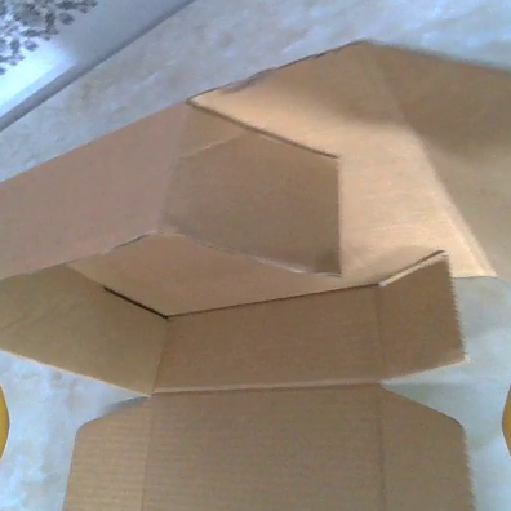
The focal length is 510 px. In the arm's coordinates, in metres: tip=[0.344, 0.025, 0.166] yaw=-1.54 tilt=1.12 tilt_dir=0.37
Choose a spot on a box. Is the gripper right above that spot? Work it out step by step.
Box: pixel (276, 172)
Where the gripper would land: (465, 465)
Gap right in the image ≈ -0.010 m
Gap up in the image ≈ 0.072 m
Image right, in the arm's axes = (cos(yaw), sin(yaw)) = (cos(-1.54), sin(-1.54)) = (0.031, -1.000)
Image up, in the arm's axes = (-sin(yaw), cos(yaw)) = (1.000, 0.031)
Move = gap right × image right + gap up × image up = -0.010 × (0.031, -1.000) + 0.072 × (1.000, 0.031) = (0.072, 0.012) m
New position = tip + move = (0.344, 0.025) + (0.072, 0.012) = (0.416, 0.037) m
Distance to move = √(0.072² + 0.012²) = 0.073 m
Lined up (within 0.02 m)? 0.073 ≥ 0.02, so no
